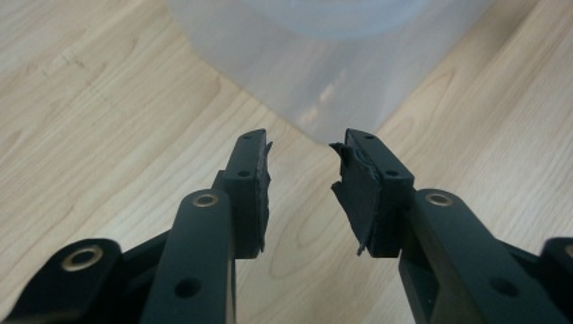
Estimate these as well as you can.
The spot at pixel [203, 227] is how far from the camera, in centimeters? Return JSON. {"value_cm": 6.6}
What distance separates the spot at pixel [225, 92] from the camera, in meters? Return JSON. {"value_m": 0.214}
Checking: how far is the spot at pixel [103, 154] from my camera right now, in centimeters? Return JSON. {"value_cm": 20.5}
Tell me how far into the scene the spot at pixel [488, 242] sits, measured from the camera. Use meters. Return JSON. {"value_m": 0.061}
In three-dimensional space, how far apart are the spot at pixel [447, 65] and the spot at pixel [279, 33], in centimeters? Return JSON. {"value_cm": 12.6}
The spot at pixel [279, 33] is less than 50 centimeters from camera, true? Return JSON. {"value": true}
